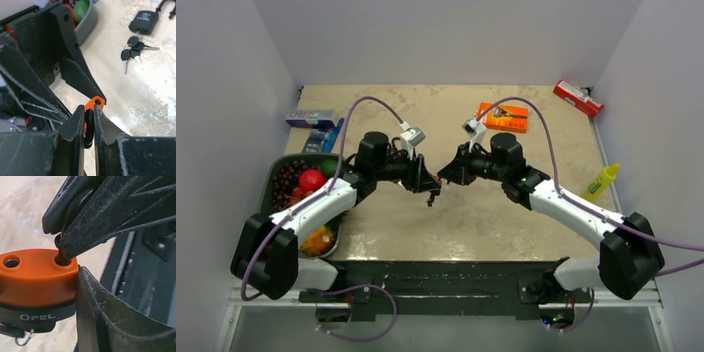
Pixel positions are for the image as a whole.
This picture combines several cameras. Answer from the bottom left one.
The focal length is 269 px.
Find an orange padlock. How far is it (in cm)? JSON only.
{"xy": [35, 280], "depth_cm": 12.9}
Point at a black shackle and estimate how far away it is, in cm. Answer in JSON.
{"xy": [63, 255], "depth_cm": 12.9}
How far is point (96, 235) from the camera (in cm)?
12.1
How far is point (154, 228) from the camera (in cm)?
48.1
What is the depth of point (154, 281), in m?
0.450
